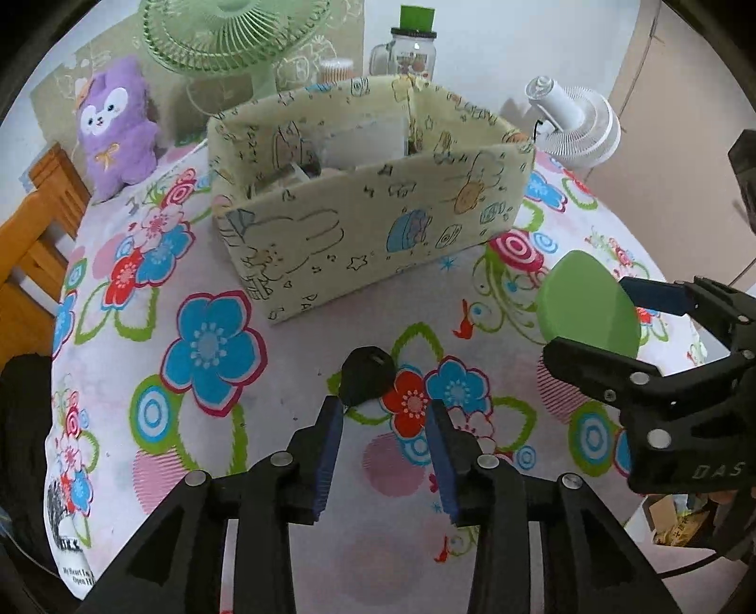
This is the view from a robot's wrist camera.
Q1. Is the black-headed key at (368, 377) skinnier than 17 mm?
(a) Yes (b) No
A1. b

Q2. Quick one: in the image, is the black-headed key at (368, 377) down or up from the pale yellow cartoon-print storage box at (378, 227)?
(a) down (b) up
A2. a

